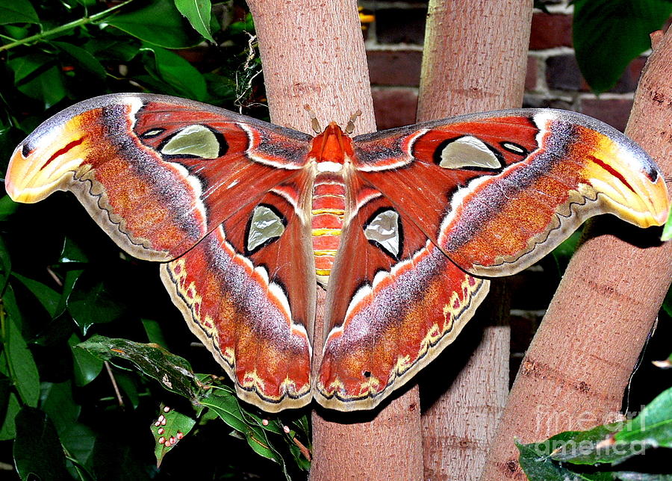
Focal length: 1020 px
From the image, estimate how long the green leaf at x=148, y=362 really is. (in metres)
approx. 0.043 metres
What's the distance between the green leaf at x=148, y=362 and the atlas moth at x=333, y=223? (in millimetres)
approx. 85 millimetres
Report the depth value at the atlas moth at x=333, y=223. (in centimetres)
approx. 38.3 centimetres
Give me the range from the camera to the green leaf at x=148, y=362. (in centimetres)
approx. 36.8 centimetres
